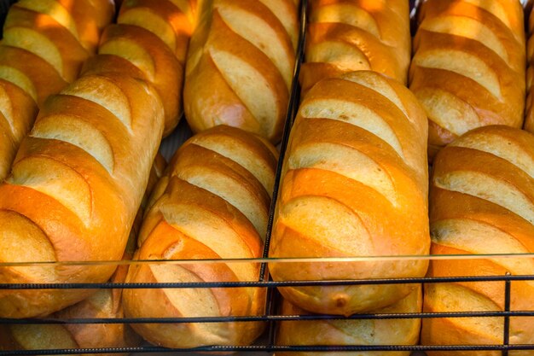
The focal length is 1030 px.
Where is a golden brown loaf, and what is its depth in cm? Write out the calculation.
Pixel: (353, 192)
Edge pixels: (338, 313), (368, 72)
Span in pixels = sqrt((368 - 338)^2 + (313 - 72)^2) = 243 px
Real span ≈ 18.5 cm
Depth = focal length * real span / span in pixels = 1030 * 18.5 / 243 = 78.4 cm
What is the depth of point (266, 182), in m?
0.917
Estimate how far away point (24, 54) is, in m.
1.008
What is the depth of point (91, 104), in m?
0.886
